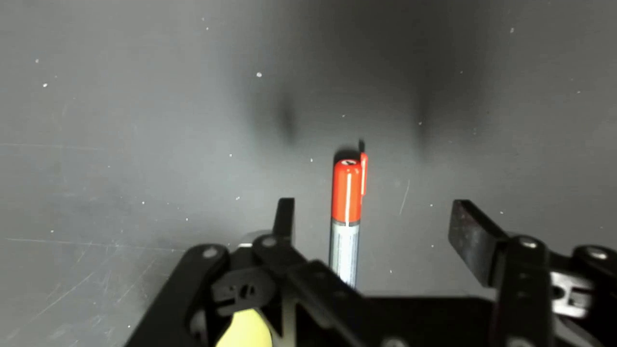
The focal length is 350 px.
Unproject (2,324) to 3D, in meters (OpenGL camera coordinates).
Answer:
(-0.226, -0.109, -0.259)

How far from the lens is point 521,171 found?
231 mm

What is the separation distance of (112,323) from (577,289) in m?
0.28

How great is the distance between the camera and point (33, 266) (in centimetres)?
24.3

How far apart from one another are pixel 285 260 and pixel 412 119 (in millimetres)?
142

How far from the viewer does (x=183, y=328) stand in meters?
0.08

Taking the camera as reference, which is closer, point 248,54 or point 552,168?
point 248,54

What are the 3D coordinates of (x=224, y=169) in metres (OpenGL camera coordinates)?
(-0.054, 0.003, -0.223)

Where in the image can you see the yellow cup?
[248,333]

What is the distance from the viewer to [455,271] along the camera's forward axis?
0.26 meters

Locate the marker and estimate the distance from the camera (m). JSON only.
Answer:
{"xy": [346, 193], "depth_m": 0.220}

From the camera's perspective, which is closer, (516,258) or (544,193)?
(516,258)

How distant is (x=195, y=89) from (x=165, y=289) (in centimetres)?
13.9

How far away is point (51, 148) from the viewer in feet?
0.70

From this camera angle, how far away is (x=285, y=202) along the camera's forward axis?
5.99 inches

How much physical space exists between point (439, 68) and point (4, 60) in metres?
0.24

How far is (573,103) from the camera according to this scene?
0.708 ft

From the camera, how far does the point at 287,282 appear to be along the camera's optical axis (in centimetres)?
9.4

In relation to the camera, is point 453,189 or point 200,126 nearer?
point 200,126
